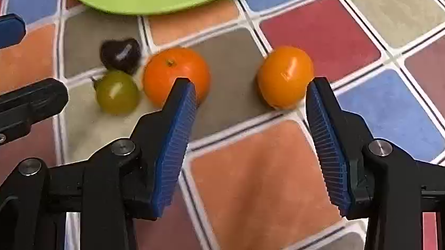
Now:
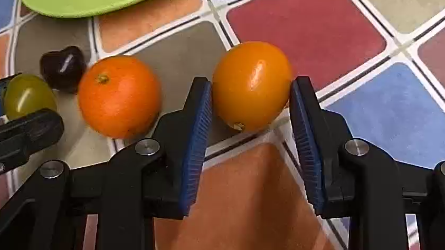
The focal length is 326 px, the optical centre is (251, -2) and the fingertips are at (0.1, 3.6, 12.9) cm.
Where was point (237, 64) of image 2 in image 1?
[278, 56]
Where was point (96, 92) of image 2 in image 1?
[164, 72]
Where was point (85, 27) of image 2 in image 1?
[136, 24]
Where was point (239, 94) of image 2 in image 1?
[280, 76]
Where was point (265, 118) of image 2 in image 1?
[295, 100]
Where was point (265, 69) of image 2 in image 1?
[298, 60]
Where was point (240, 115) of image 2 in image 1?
[279, 96]
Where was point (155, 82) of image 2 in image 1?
[207, 69]
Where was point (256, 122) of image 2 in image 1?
[288, 103]
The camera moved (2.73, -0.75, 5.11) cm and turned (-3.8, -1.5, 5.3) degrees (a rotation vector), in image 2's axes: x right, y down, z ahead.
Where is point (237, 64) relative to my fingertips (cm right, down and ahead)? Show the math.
In image 1: (278, 56)
Lens distortion: small
With the camera's turn undone = (278, 56) rotated by (3.8, 1.5, -5.3) degrees = (291, 31)
Parallax in x = 291 - 237 = 54 px
Pixels from centre = 291 - 251 = 40 px
Depth = (focal length * move right - pixels from centre * move ahead) / parallax = (326 * 2.73 - 40 * 5.11) / 54 = (889.98 - 204.4) / 54 = 685.58 / 54 = 12.7 cm
Right of the camera = (x - centre x) * depth / focal length = (237 - 251) * 12.7 / 326 = -0.5 cm
Down from the camera = (y - centre y) * depth / focal length = (64 - (-2)) * 12.7 / 326 = 2.6 cm
From the fingertips = (right, down, depth) - fingertips = (-0.5, 2.6, 12.7) - (0.1, 3.6, 12.9) = (-0.6, -1.0, -0.2) cm
Would closing now pinch that exact spot? maybe
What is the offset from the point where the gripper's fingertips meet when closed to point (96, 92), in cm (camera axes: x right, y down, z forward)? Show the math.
In image 1: (164, 72)
Lens distortion: too large to triangulate
Depth: about 12.8 cm
Right of the camera: about -6.8 cm
Down from the camera: about 4.1 cm
From the fingertips = (right, down, depth) - fingertips = (-6.8, 4.1, 12.8) - (0.1, 3.6, 12.9) = (-6.9, 0.5, -0.1) cm
Would closing now pinch that exact spot? no
